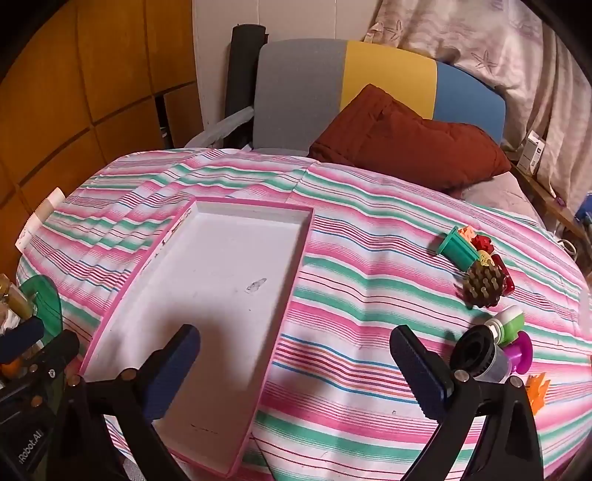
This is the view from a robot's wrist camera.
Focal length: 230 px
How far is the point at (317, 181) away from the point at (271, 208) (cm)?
approximately 12.6 centimetres
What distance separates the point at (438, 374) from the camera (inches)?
approximately 2.5 inches
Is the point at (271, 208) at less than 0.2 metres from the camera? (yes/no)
no
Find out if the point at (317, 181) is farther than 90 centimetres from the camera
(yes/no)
no
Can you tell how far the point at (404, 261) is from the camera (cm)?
approximately 26.7 centimetres
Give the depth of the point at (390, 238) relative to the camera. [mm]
approximately 294 millimetres
